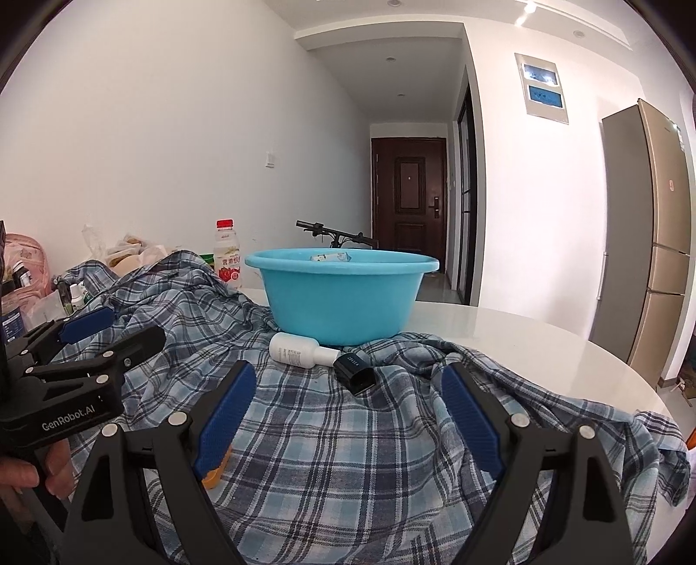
[request] Let me know whether the spot at (219, 450) is farther from the camera than 2in.
[reply] Yes.
[request] What's the length of the vector from the spot at (212, 384) to the spot at (432, 412) (inches)? Number only.
[reply] 9.6
[request] Figure out whether the spot at (432, 412) or the spot at (212, 384) is nearer the camera.
[reply] spot at (432, 412)
[request] please estimate depth for the spot at (262, 259)
Answer in inches. Number only.
[reply] 12.6
[request] Identify the one closer to the camera: the spot at (538, 378) or the spot at (266, 485).
[reply] spot at (266, 485)
[request] What depth would a depth sensor at the camera report for the spot at (230, 460) (inches)? Number only.
[reply] 6.9
[request] Give the 3D distance separating the spot at (230, 460) and the spot at (538, 378). Answer in inches. Number only.
[reply] 14.2
